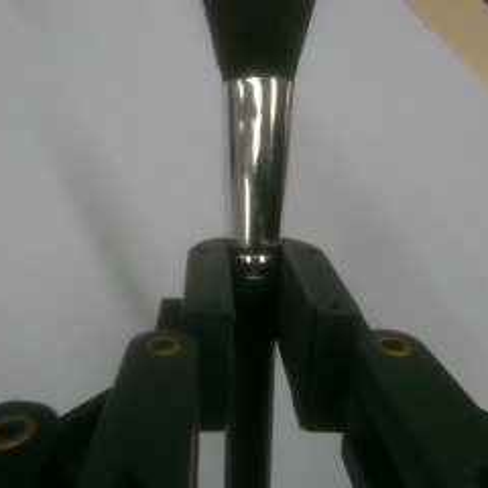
Along its longest axis, the silver ferrule measures 3.8 centimetres.
The distance between the lens and the silver ferrule is 7.8 centimetres.
From where the picture was taken, the makeup brush seen at <257, 27> is about 7.6 centimetres away.
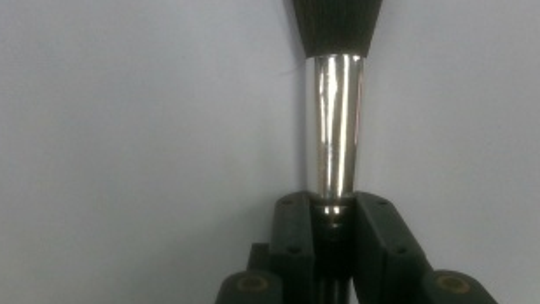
The distance between the lens and the brush seen at <338, 9> is 8.0 centimetres.
From where the picture was taken, the silver ferrule is about 8.0 centimetres away.
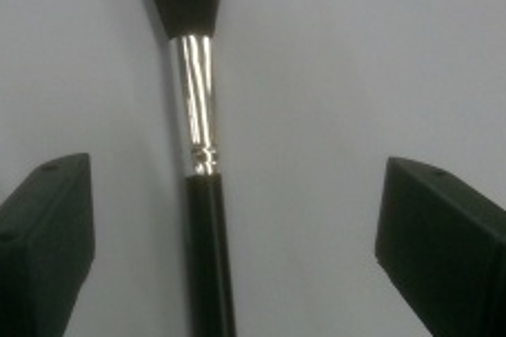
The distance between the lens and the brush handle is 15.4 centimetres.
From where the picture was taken, the silver ferrule is about 16.3 centimetres away.
